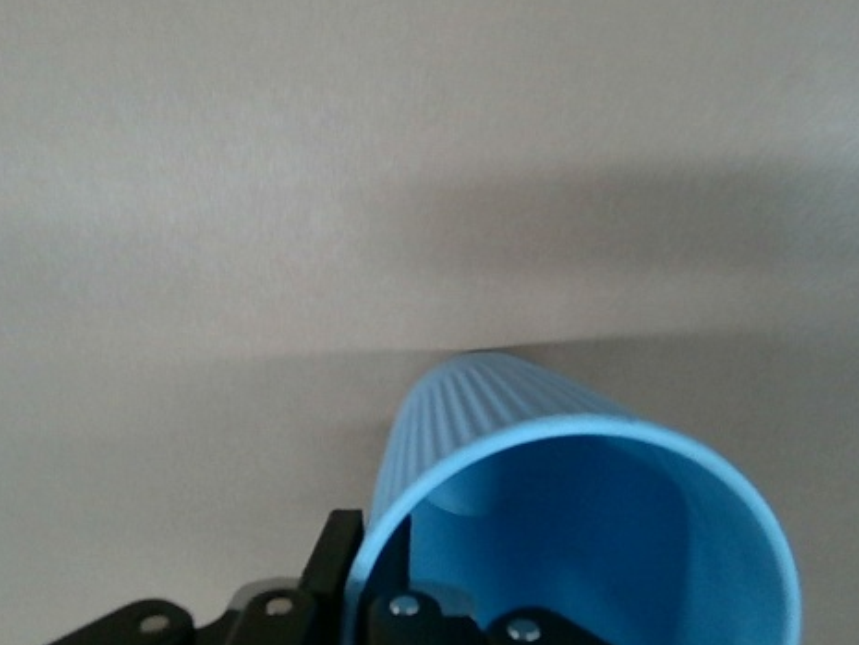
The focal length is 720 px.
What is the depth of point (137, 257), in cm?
23.0
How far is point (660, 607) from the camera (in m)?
0.15
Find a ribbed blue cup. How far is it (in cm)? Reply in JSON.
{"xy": [556, 501], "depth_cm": 20.5}
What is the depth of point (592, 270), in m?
0.22
